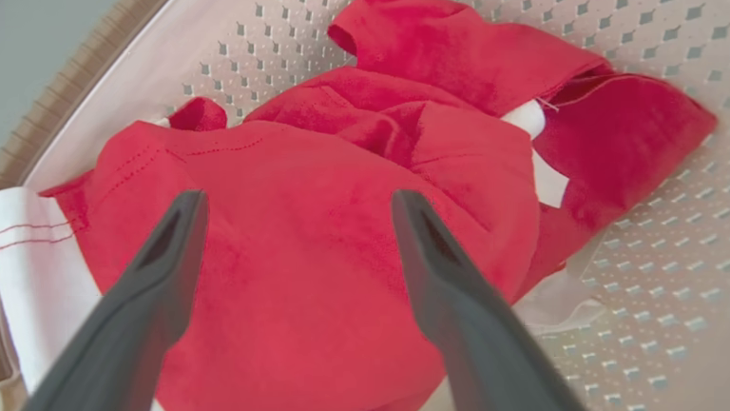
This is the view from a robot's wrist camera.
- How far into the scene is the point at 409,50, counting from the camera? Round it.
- Roughly 9 inches
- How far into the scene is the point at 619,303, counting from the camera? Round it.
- Roughly 9 inches
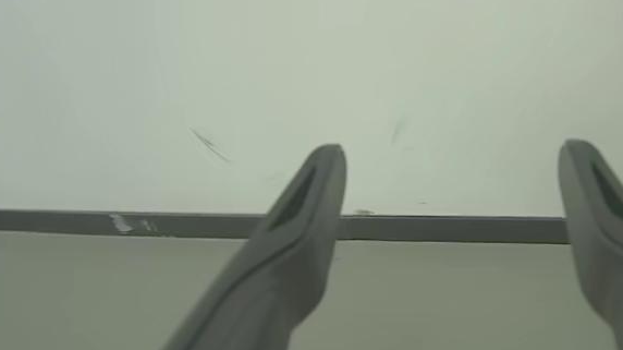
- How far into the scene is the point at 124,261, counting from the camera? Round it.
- Roughly 33 inches
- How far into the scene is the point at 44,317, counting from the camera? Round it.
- Roughly 31 inches
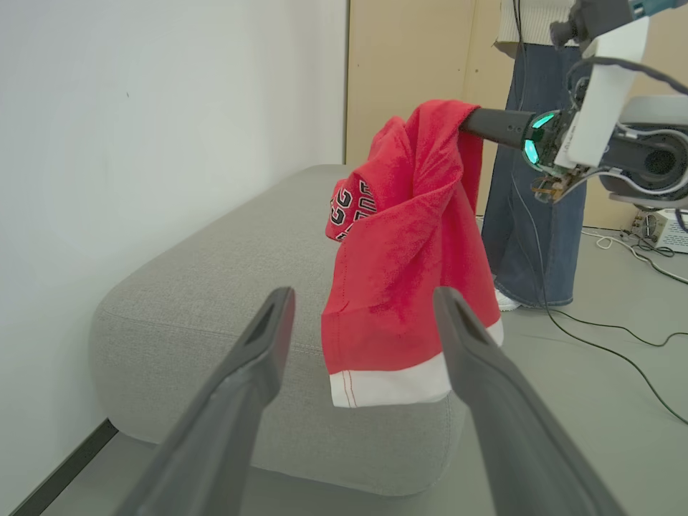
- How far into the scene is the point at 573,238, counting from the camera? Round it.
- Roughly 34 inches
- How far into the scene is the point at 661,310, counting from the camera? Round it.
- Roughly 41 inches
